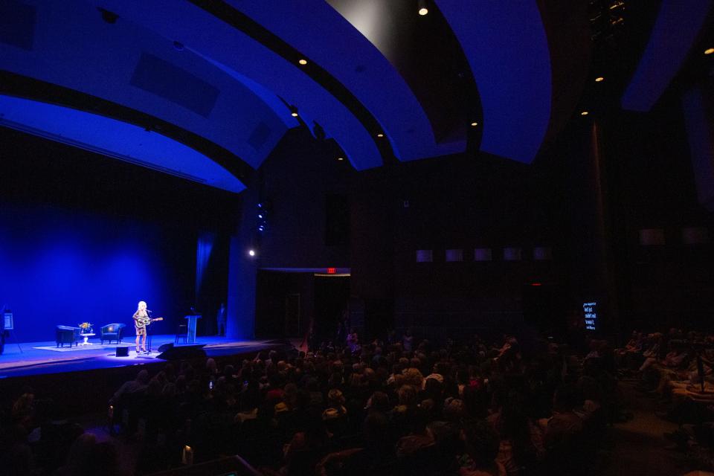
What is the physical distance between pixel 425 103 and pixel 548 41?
12.7ft

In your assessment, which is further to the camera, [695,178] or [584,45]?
[695,178]

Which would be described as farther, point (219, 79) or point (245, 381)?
point (219, 79)

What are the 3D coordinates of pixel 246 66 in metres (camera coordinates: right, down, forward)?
(-2.76, -4.28, 10.41)

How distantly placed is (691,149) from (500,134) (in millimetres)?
5343

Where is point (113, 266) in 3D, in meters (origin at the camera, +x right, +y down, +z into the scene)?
(-9.30, 1.09, 15.93)

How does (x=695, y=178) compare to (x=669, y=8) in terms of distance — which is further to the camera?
(x=695, y=178)

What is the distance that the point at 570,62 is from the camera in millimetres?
9352

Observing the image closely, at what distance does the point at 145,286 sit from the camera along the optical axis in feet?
55.3

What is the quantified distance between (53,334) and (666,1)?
18983 mm

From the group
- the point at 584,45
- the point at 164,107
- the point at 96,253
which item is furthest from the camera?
the point at 96,253

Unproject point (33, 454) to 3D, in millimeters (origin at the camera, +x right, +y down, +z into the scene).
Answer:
(-3161, 2115, 4070)

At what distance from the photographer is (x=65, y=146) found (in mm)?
12727

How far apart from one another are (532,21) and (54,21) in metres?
10.3

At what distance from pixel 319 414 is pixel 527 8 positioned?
23.9 ft

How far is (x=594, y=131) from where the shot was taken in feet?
40.8

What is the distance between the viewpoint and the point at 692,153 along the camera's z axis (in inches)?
475

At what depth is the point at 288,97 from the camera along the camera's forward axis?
1185 centimetres

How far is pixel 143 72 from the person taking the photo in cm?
1172

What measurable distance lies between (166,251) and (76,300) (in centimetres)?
387

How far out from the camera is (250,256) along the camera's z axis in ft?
58.4

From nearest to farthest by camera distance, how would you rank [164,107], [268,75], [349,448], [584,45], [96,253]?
[349,448] → [584,45] → [268,75] → [164,107] → [96,253]

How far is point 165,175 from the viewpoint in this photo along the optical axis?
15.7 metres
